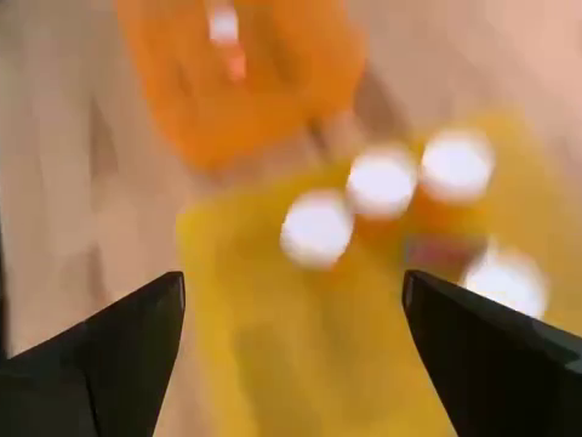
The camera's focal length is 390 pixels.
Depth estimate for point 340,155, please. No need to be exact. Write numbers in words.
Fourteen inches.

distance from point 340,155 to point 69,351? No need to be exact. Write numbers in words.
Thirteen inches.

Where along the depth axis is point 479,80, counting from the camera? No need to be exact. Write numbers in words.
Fifteen inches.

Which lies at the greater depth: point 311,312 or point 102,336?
Point 311,312.

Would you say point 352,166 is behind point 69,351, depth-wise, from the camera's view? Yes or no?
Yes.

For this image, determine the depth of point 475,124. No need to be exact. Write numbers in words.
Fourteen inches.

